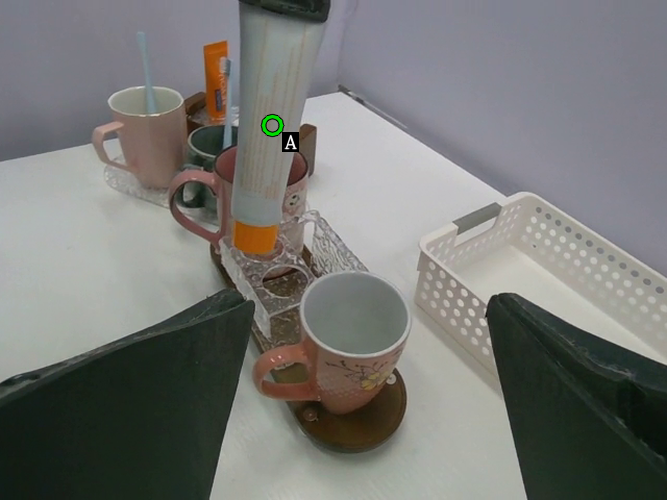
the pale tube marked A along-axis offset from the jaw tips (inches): 4.9
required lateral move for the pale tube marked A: left
